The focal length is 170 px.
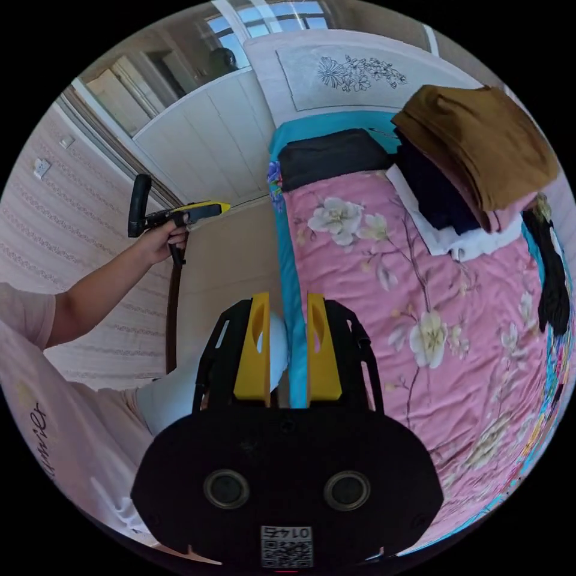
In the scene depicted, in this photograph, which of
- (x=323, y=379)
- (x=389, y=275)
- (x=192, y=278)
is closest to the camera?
(x=323, y=379)

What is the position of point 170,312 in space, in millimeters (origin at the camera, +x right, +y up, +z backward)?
(-780, -139, -980)

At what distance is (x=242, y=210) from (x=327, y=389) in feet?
4.224

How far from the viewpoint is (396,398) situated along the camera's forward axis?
197 millimetres

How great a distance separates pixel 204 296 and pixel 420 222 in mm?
1109

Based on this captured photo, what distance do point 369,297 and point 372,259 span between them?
70 mm

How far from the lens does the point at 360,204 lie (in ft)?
1.022

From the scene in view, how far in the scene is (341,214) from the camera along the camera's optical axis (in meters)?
0.318

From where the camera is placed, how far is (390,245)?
0.893 feet

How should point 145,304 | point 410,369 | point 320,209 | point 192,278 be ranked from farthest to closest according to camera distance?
point 192,278 → point 145,304 → point 320,209 → point 410,369

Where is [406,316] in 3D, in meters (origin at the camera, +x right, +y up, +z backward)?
(0.198, -0.040, -0.235)

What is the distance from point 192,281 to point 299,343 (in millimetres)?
1069

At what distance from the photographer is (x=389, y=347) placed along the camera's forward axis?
0.734ft

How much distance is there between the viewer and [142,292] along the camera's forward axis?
80.2 centimetres

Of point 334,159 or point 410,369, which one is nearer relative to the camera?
point 410,369

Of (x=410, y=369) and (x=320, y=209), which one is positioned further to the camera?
(x=320, y=209)

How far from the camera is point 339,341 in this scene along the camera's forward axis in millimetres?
80

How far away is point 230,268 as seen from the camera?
1010 mm

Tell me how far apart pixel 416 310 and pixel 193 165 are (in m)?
1.242

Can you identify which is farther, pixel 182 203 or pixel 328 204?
pixel 182 203

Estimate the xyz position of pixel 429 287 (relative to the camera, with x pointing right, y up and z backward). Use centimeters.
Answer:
(25.2, 0.9, -23.2)

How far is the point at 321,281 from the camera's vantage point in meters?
0.291

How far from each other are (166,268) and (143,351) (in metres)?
0.579
